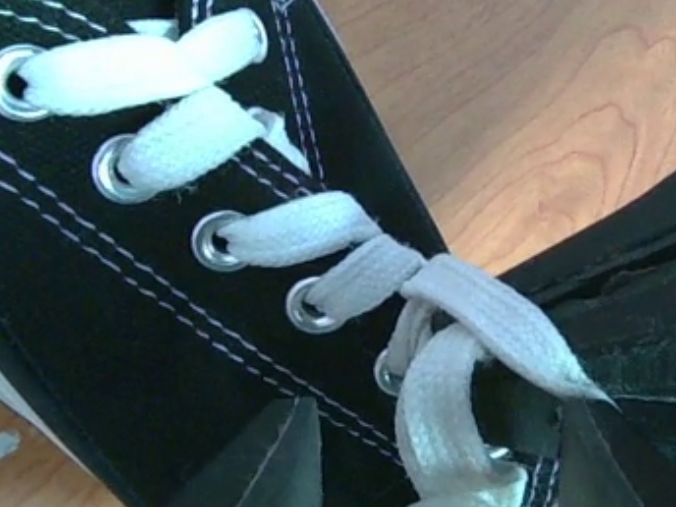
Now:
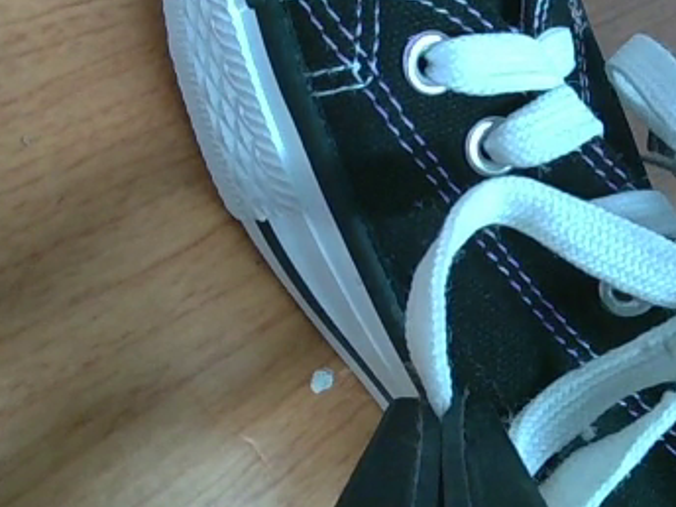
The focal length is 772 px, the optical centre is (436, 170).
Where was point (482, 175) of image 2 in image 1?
[121, 204]
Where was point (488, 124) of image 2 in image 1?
[117, 145]
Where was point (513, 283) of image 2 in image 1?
[183, 319]
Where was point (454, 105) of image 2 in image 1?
[67, 128]
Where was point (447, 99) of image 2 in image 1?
[52, 123]
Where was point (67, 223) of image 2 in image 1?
out of view
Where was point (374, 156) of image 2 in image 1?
out of view
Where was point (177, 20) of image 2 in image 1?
out of view
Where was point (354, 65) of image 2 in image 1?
out of view
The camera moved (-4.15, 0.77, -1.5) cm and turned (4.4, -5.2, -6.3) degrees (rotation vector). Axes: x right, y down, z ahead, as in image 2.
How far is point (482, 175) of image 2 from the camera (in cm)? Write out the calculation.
Same point in image 1: (121, 204)
Lens distortion: small
With the camera's turn undone = (121, 204) rotated by (-4.4, 5.2, 6.3) degrees = (194, 231)
Parallax in x = 194 - 482 = -288 px
Pixels from centre = 194 - 436 = -242 px
Depth = (focal length × move right - pixels from centre × move ahead) / parallax = (772 × (-4.15) - (-242) × (-1.5)) / (-288) = (-3203.8 - 363) / (-288) = -3566.8 / (-288) = 12.4 cm
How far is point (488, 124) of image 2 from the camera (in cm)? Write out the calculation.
Same point in image 1: (117, 145)
Lens distortion: small
With the camera's turn undone = (117, 145) rotated by (-4.4, 5.2, 6.3) degrees = (198, 174)
Parallax in x = 198 - 488 = -290 px
Pixels from centre = 198 - 436 = -238 px
Depth = (focal length × move right - pixels from centre × move ahead) / parallax = (772 × (-4.15) - (-238) × (-1.5)) / (-290) = (-3203.8 - 357) / (-290) = -3560.8 / (-290) = 12.3 cm
